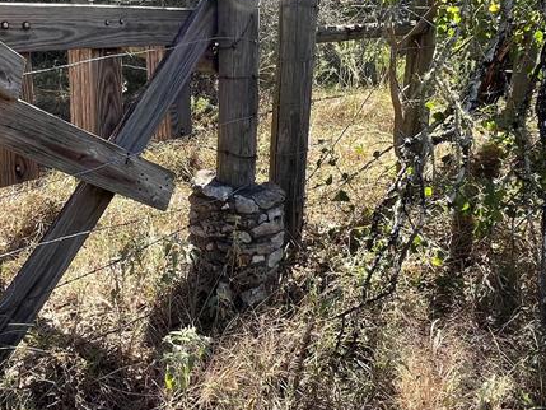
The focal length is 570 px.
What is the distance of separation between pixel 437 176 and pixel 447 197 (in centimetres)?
12

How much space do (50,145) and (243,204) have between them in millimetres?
1014

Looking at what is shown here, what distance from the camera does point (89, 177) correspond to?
215 cm

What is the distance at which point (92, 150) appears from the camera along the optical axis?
6.89 feet

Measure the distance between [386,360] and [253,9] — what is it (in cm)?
163

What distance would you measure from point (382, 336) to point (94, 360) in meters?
1.20

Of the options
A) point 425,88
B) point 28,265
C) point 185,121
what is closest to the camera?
point 28,265

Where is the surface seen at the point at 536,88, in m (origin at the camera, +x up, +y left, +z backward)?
(0.60, -1.29, -3.01)

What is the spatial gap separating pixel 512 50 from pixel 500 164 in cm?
59

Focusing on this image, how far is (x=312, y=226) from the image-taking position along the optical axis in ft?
11.6

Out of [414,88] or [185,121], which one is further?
[185,121]

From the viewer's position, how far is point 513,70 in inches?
109

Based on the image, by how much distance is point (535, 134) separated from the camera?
3046mm

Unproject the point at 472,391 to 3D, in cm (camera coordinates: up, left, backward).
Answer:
(-68, -72, -235)

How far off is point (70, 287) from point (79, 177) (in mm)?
1054

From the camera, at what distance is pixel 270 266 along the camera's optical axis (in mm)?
2918

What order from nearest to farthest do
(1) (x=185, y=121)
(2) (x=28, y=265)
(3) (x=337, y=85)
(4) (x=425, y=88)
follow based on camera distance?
(2) (x=28, y=265)
(4) (x=425, y=88)
(1) (x=185, y=121)
(3) (x=337, y=85)

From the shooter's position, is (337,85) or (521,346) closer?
(521,346)

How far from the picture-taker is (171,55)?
238 cm

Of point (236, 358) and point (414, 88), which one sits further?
point (414, 88)

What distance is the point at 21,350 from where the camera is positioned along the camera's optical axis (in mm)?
2298

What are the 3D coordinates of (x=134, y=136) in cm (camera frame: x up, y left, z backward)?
(29, 59, -229)

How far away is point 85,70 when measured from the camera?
3757mm
